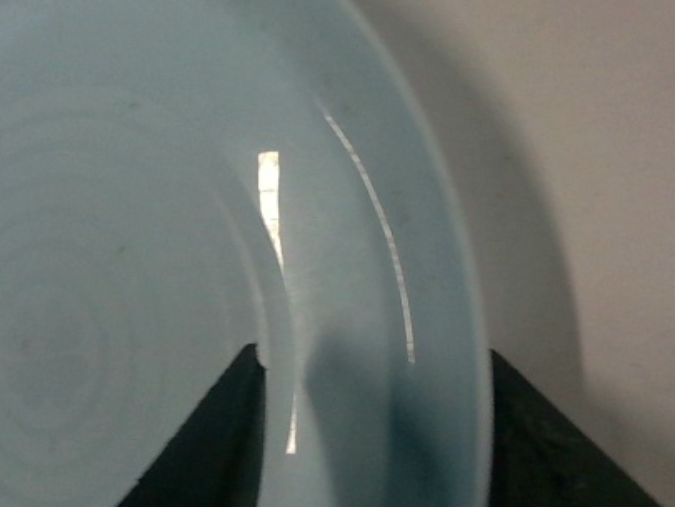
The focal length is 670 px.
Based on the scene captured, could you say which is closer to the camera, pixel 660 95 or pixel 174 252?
pixel 660 95

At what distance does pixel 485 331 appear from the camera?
3.83 inches

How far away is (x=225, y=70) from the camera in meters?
0.114

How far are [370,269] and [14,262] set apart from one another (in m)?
0.074

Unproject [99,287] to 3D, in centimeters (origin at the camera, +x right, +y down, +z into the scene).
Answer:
(-4.4, 0.6, 12.2)

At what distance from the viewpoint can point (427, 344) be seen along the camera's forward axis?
0.098 meters

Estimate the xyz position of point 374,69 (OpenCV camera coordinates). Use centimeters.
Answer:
(0.6, -2.8, 10.2)

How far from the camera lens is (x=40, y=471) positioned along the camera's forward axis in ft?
0.428

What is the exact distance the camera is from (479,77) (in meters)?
0.105

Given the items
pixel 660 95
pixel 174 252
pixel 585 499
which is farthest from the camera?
pixel 174 252

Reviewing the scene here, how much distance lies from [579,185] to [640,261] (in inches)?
0.54

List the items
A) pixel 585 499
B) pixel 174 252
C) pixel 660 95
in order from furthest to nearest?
pixel 174 252, pixel 660 95, pixel 585 499

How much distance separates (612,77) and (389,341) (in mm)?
51

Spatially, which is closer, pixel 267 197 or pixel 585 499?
pixel 585 499

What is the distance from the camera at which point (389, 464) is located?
0.103 meters

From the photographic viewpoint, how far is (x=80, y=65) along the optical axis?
0.413 ft

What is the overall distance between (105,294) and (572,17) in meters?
0.092

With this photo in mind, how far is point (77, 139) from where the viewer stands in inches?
4.94

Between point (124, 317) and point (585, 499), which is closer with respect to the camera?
point (585, 499)

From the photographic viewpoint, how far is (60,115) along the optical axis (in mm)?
127

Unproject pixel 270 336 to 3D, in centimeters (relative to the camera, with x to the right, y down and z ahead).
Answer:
(-1.1, 1.4, 11.0)

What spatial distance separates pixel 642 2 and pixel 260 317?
2.97 inches

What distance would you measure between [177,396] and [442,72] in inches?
2.76
